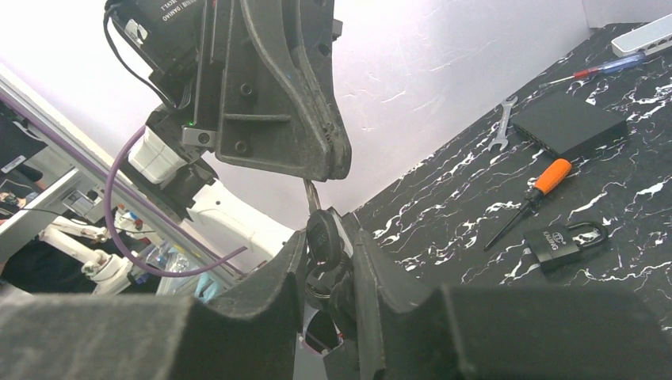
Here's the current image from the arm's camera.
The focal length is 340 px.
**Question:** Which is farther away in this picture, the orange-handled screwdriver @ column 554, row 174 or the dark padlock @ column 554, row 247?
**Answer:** the orange-handled screwdriver

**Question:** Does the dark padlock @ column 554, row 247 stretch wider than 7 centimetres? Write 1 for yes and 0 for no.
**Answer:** 0

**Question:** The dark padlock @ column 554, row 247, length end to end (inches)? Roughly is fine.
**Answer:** 4 inches

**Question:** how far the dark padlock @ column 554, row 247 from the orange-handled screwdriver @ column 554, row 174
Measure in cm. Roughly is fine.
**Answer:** 14 centimetres

